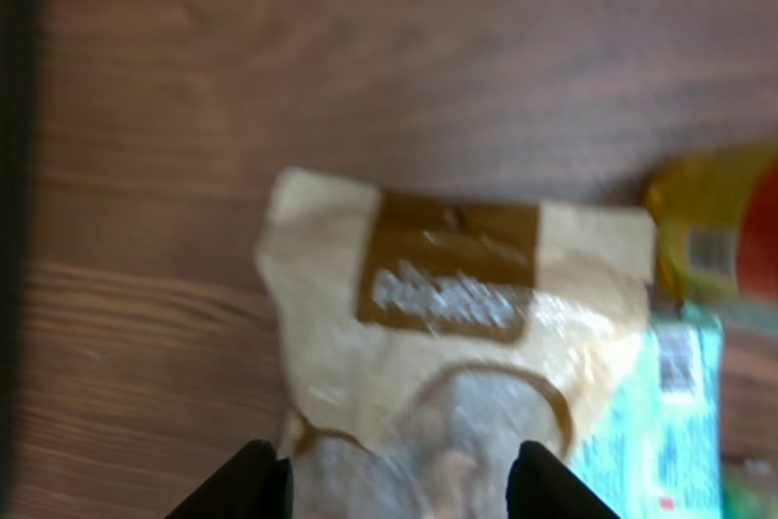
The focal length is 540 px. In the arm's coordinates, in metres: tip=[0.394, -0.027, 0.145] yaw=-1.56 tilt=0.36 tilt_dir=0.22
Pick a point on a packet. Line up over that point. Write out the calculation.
Packet: at (464, 313)
Where the gripper would land: (403, 335)
Error right in the picture ≈ 0.023 m
Error up in the picture ≈ 0.009 m
Picture right, in the arm's axes = (cos(yaw), sin(yaw)) = (cos(-1.56), sin(-1.56)) = (0.011, -1.000)
Picture up, in the arm's axes = (-sin(yaw), cos(yaw)) = (1.000, 0.011)
Move = error right * picture right + error up * picture up = 0.023 * (0.011, -1.000) + 0.009 * (1.000, 0.011) = (0.009, -0.023) m
Target = tip + move = (0.394, -0.027) + (0.009, -0.023) = (0.403, -0.050) m
Length of the move = sqrt(0.009^2 + (-0.023)^2) = 0.025 m
Already lined up (within 0.02 m)? 0.025 >= 0.02, so no
